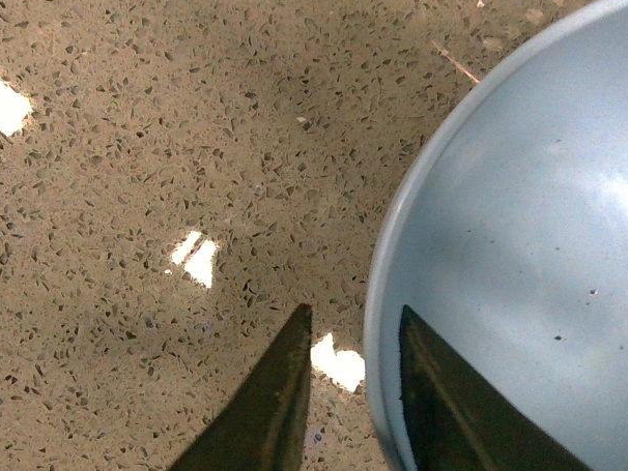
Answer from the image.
the point at (291, 410) depth value (cm): 6.9
true distance the point at (463, 332) to the point at (109, 125) (cm): 11.9
the point at (463, 332) camera depth (cm): 12.0
the point at (109, 125)-the point at (411, 198) closer to camera: point at (411, 198)
